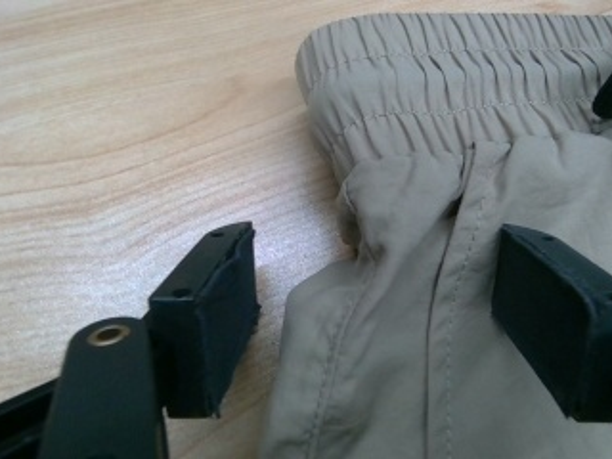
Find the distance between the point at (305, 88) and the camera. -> 4.4 inches.
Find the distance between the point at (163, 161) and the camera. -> 4.9 inches.
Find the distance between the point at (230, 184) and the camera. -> 4.8 inches.
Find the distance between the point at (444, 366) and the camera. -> 3.3 inches.
